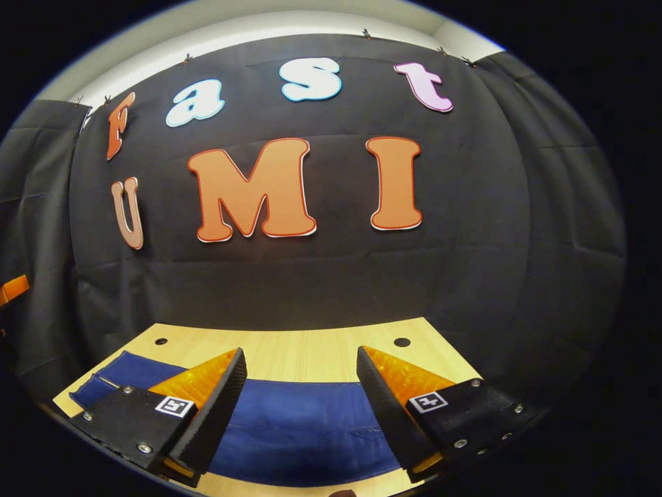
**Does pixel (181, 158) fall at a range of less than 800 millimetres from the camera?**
yes

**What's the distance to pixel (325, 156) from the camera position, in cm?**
about 51.7 centimetres

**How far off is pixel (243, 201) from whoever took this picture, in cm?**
about 52.4 centimetres

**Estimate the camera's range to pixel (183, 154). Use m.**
about 0.475 metres

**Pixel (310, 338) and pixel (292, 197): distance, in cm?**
about 46.7 centimetres

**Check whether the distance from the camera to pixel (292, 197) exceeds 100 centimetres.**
no

